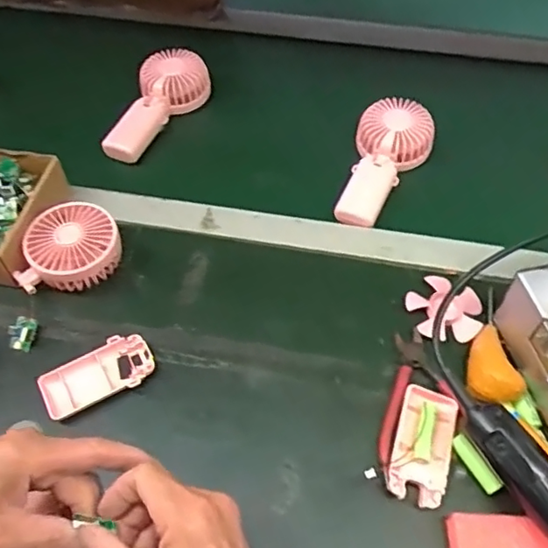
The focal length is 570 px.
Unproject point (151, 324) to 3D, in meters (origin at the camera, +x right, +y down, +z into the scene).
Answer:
(-0.116, 0.048, 0.544)

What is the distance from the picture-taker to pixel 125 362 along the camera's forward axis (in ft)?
1.73

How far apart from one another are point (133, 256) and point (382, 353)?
264 millimetres

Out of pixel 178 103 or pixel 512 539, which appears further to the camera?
pixel 178 103

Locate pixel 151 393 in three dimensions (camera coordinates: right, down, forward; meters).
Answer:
(-0.108, 0.106, 0.507)

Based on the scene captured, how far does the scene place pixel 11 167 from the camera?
590 millimetres

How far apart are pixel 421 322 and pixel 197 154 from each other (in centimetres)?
36.4

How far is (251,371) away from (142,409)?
0.334 ft

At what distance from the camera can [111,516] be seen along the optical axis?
329 millimetres

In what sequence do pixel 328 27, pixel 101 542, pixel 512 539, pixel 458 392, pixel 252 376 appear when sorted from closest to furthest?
pixel 101 542, pixel 512 539, pixel 458 392, pixel 252 376, pixel 328 27

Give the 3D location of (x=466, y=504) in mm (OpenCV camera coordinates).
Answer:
(150, 180, 446)

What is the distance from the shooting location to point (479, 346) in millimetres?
515

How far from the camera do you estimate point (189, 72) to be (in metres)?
0.72

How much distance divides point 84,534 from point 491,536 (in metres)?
0.29

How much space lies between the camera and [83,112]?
95.6cm

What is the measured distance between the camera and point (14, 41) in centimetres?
87.2

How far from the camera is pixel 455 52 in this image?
2.695 ft

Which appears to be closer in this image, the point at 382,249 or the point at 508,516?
the point at 508,516

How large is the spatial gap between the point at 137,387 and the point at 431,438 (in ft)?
0.83

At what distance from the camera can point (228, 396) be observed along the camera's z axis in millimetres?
510

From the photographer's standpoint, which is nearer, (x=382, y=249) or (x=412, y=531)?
(x=412, y=531)

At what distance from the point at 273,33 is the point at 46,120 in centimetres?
40.7

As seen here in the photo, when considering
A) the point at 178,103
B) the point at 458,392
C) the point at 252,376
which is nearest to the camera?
the point at 458,392
